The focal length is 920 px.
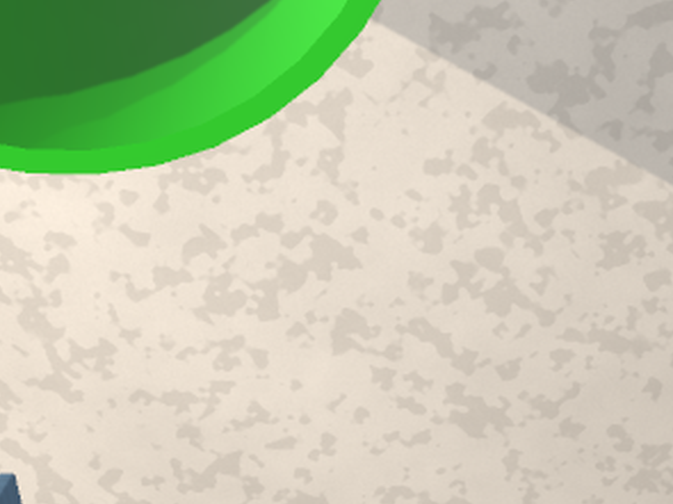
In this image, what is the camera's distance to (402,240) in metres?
0.24

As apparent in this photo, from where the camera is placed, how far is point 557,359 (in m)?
0.25

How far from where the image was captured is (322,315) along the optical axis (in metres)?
0.25

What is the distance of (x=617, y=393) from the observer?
10.08 inches
